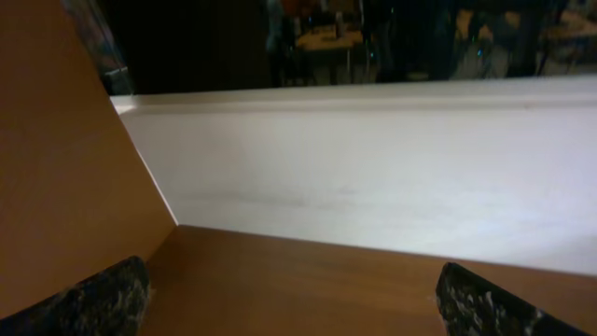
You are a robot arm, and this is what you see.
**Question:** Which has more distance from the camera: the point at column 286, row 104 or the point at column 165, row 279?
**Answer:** It would be the point at column 165, row 279.

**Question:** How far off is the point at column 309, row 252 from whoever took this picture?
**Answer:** Maybe 29.8 inches.

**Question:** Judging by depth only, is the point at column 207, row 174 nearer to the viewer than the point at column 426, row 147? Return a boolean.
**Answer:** False

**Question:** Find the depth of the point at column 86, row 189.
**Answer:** It's roughly 25.7 inches from the lens.

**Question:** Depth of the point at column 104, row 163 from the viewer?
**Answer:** It's 27.3 inches away.

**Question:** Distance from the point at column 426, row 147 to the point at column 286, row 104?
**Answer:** ~10.8 inches

